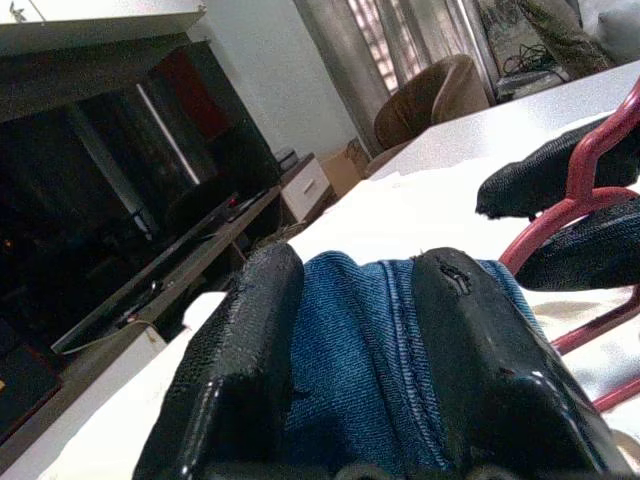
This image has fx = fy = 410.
camera to point (527,234) distance pls
Measure in millimetres. 140 millimeters
I need to know if point (357,338) is closer than 49 millimeters to the camera. no
Can you measure point (391,186) to point (17,334) in millimetres? 1052 millimeters
Estimate depth: point (385,340). Measure in millimetres. 100 millimeters
